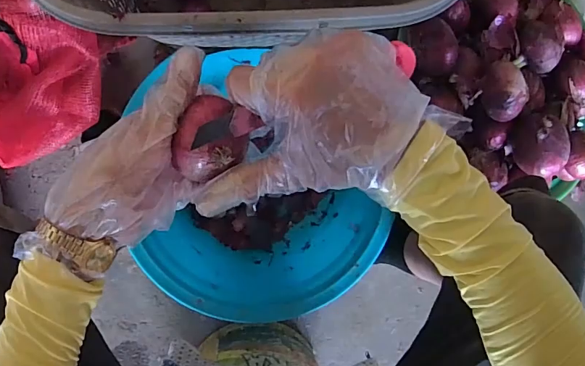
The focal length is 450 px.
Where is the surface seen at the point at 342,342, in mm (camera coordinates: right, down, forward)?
(110, 305, 836)

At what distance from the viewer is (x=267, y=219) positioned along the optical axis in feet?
2.538

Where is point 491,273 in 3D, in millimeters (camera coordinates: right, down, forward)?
(128, 54, 258)

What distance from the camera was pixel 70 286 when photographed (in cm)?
24.3

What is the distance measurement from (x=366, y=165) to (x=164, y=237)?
487 millimetres

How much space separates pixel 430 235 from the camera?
0.268 m

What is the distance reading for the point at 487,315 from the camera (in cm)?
27.0

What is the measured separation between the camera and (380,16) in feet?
1.166

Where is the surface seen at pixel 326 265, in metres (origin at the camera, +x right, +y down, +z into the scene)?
(0.053, 0.120, 0.659)

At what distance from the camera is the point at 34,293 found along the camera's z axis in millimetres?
232

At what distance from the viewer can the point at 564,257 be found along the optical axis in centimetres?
29.6

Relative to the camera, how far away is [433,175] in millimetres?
261

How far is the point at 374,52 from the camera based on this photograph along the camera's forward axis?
0.253 m
